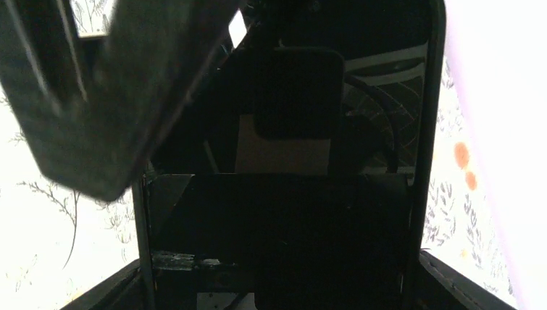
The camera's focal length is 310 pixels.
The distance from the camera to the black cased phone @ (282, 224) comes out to 8 cm.
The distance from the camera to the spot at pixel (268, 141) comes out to 8 cm.
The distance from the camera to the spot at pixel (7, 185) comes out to 19 cm.
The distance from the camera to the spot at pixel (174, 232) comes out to 8 cm.
